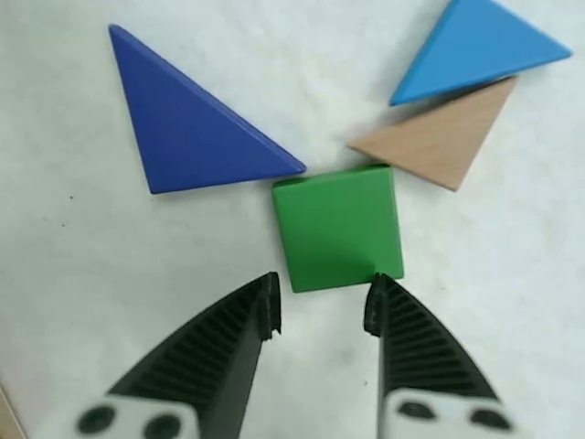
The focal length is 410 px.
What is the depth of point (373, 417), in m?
0.153
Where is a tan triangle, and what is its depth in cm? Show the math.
Position in the image: (435, 145)
Opposite edges: (432, 110), (461, 181)
Size in pixels = sqrt((461 - 432)^2 + (181 - 110)^2) = 77 px
Real size: about 2.1 cm
Distance from the camera = focal length * real size / size in pixels = 410 * 2.1 / 77 = 11.2 cm
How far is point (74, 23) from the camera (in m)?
0.118
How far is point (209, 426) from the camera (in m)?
0.076
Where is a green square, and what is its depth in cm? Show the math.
Position in the image: (338, 219)
Opposite edges: (282, 237), (396, 220)
Size in pixels = sqrt((396 - 282)^2 + (237 - 220)^2) = 115 px
Real size: about 3.4 cm
Distance from the camera = focal length * real size / size in pixels = 410 * 3.4 / 115 = 12.1 cm
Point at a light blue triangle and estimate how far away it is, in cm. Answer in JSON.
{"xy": [478, 45], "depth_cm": 10.4}
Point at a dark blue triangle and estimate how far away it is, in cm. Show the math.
Position in the image: (196, 144)
Opposite edges: (147, 178), (210, 94)
Size in pixels = sqrt((210 - 147)^2 + (178 - 94)^2) = 105 px
Real size: about 3.1 cm
Distance from the camera = focal length * real size / size in pixels = 410 * 3.1 / 105 = 12.1 cm
